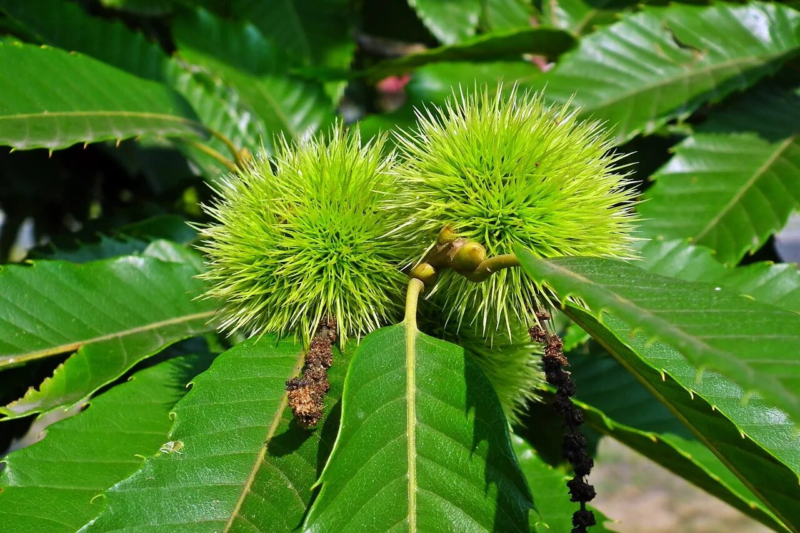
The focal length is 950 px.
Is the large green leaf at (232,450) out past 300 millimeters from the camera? nope
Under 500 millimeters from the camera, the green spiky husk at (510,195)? yep
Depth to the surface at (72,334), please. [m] About 0.258 meters from the camera.
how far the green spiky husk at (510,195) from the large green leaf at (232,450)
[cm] 8.7 centimeters
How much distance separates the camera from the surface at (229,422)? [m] It's roughly 0.217 meters from the lens.
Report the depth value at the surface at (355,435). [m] It's roughly 0.199 meters from the lens.
